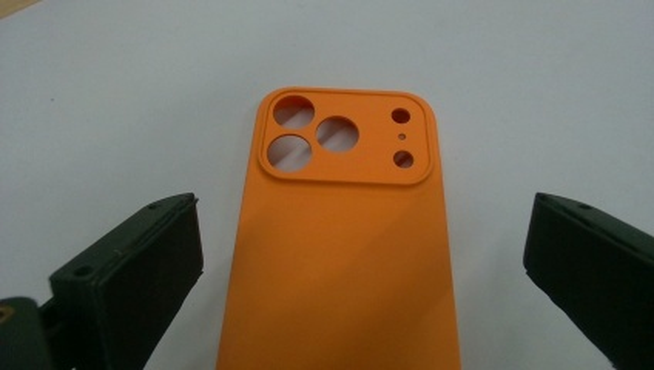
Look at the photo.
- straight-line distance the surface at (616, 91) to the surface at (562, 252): 5.5in.
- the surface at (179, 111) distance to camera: 6.0in.
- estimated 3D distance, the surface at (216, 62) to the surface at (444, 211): 5.0in.
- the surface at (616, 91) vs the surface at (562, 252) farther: The surface at (616, 91).
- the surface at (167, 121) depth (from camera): 5.9in.
